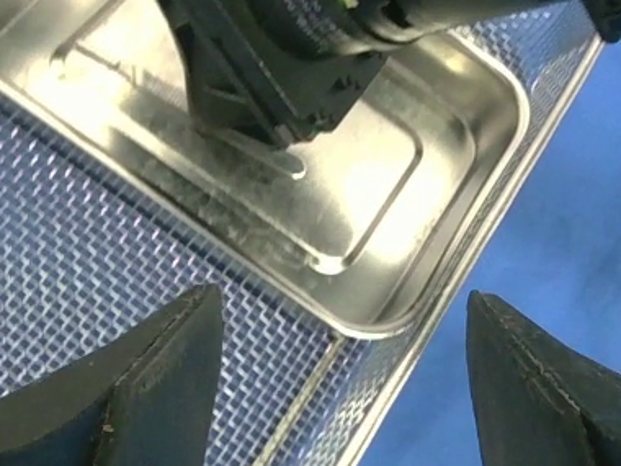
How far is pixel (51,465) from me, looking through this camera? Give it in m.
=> 0.068 m.
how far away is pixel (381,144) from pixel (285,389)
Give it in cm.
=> That's roughly 13.3 cm.
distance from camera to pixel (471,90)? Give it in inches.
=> About 14.2 in from the camera.
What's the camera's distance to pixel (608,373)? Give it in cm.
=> Somewhere near 9.6 cm.
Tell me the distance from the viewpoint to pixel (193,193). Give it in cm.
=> Estimated at 33.4 cm.
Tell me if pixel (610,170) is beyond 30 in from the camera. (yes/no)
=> No.
